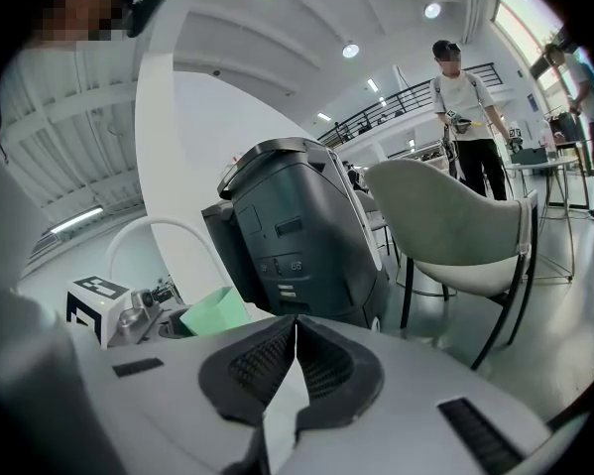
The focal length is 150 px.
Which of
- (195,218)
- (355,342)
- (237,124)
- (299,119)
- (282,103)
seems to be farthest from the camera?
(299,119)

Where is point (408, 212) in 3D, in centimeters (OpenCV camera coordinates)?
(25.4, -5.8, 29.6)

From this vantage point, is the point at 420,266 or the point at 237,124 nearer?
the point at 420,266

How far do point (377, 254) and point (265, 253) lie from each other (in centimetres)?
64.7

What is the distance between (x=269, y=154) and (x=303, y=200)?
22.2 cm

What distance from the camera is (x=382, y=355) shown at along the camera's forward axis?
1.91 inches

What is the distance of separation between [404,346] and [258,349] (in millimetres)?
71

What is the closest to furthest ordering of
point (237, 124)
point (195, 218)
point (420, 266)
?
point (420, 266) < point (195, 218) < point (237, 124)

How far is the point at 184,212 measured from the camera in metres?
0.579

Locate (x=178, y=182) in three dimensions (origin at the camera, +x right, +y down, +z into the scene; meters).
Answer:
(-0.546, -0.256, 0.568)

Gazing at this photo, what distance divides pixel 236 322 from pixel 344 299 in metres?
0.519

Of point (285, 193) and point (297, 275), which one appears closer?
point (285, 193)

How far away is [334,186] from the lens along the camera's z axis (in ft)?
1.968

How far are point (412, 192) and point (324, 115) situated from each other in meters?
6.433

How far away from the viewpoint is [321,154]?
550 mm

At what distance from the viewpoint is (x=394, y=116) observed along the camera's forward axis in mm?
3539

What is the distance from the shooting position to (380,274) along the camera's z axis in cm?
79.3

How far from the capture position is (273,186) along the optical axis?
54.5 cm

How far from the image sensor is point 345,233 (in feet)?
1.913

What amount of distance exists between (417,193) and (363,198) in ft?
4.174

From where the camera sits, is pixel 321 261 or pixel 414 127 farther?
pixel 414 127

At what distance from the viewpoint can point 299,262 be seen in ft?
1.911

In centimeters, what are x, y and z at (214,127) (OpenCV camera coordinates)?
(-104.1, -140.6, 151.7)
